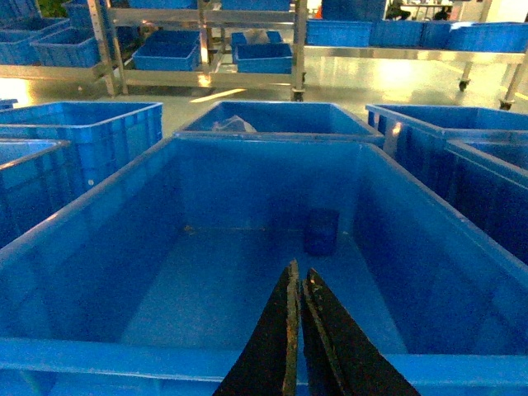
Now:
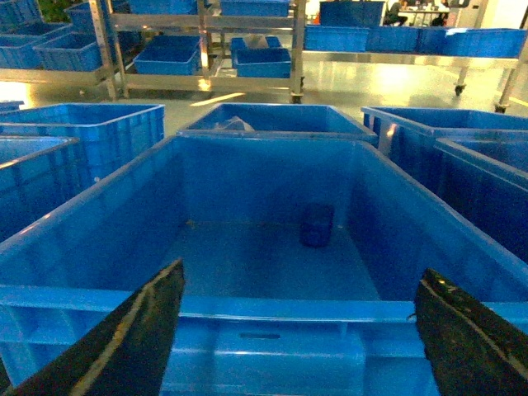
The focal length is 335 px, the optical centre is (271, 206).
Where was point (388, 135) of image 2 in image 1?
[394, 134]
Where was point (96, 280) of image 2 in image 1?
[82, 303]
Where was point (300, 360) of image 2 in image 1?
out of view
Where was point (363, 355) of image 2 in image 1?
out of view
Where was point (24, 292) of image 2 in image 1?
out of view
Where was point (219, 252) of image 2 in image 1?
[218, 261]
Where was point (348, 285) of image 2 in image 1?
[355, 299]
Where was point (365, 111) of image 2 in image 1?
[369, 109]
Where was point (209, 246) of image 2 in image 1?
[208, 254]
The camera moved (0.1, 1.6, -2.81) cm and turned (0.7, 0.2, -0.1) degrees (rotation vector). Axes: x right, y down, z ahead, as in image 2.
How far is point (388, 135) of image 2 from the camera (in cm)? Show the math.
In image 1: (394, 134)
Lens distortion: small
Without the rotation = (394, 134) rotated by (-0.7, -0.2, 0.1) degrees = (392, 139)
Parallax in x = 392 - 388 = 4 px, too small to triangulate
Estimated depth ≈ 78.4 cm
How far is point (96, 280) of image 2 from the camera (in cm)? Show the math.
In image 1: (82, 303)
Lens distortion: small
Without the rotation = (82, 303) rotated by (-0.7, -0.2, 0.1) degrees = (80, 307)
Parallax in y = 307 - 280 = 27 px
Pixels from centre = 307 - 206 = 101 px
Depth = (focal length × move down - pixels from centre × move ahead) / parallax = (335 × 1.6 - 101 × (-2.81)) / 27 = (536 - (-283.81)) / 27 = 819.81 / 27 = 30.4 cm
